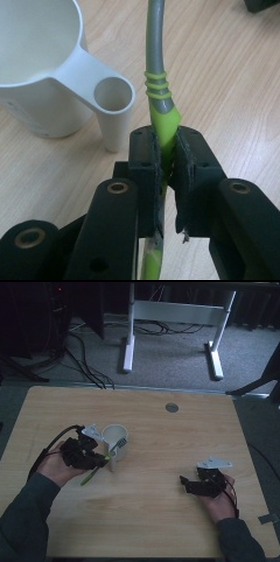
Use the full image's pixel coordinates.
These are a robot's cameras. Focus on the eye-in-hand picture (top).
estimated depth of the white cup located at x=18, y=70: 20.7 centimeters
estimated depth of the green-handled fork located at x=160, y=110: 9.7 centimeters
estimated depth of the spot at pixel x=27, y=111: 15.9 centimeters
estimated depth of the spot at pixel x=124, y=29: 26.0 centimeters
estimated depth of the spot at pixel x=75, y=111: 18.3 centimeters
